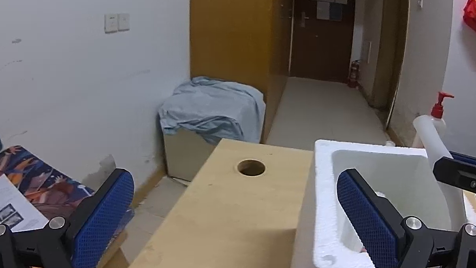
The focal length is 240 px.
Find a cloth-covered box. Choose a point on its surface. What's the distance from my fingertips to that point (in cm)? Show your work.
Where the fingertips would meet: at (234, 163), depth ~ 13.1 cm
Cloth-covered box: at (213, 113), depth ~ 135.6 cm
Ahead = object depth - fingertip depth = 135.6 - 13.1 = 122.5 cm
Right of the fingertips ~ -11.5 cm
Down from the fingertips ~ 4.1 cm
Total distance = sqrt(ahead**2 + right**2 + down**2) = sqrt(122.5**2 + (-11.5)**2 + 4.1**2) = 123.1 cm
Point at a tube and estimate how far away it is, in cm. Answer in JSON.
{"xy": [431, 141], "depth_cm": 14.4}
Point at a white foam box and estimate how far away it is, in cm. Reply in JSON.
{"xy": [316, 220], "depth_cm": 16.4}
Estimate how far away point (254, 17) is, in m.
1.56
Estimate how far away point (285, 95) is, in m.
3.23
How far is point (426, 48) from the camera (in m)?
1.45
